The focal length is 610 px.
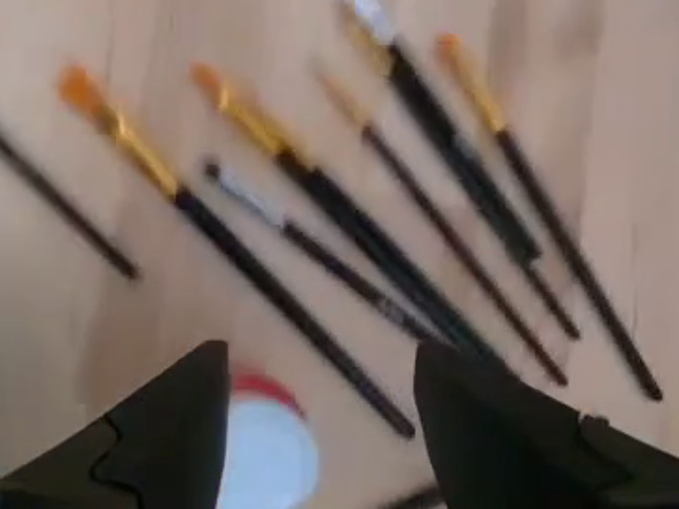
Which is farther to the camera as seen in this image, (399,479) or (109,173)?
(399,479)

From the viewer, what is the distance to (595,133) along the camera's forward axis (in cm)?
27.1

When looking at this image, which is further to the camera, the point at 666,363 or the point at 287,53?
the point at 666,363

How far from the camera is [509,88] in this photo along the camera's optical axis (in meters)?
0.26

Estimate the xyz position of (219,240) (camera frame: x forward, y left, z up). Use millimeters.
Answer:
(219, 44, 5)

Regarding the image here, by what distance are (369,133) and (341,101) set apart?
0.02 metres

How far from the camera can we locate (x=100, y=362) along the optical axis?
0.21 m

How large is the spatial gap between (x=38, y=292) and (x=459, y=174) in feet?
0.55

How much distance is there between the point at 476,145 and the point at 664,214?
9.1cm

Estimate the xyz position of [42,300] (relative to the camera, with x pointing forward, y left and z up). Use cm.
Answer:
(20.4, 10.6, -1.6)

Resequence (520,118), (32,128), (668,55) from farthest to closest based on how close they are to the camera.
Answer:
1. (668,55)
2. (520,118)
3. (32,128)

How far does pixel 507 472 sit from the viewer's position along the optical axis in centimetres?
7.6

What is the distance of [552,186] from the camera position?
0.26 m

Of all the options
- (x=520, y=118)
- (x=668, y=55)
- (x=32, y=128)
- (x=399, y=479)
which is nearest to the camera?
(x=32, y=128)

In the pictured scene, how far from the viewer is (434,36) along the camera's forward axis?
25.4 cm

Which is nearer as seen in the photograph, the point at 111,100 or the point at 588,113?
the point at 111,100

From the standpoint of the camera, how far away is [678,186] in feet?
0.92

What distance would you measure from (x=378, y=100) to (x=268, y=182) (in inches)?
2.21

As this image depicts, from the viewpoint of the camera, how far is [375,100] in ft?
0.80

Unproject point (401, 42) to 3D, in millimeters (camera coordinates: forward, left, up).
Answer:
(249, -24, 85)

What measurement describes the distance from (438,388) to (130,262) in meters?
0.15

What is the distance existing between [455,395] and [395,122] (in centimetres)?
17.3

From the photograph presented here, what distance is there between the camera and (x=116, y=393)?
20.9cm
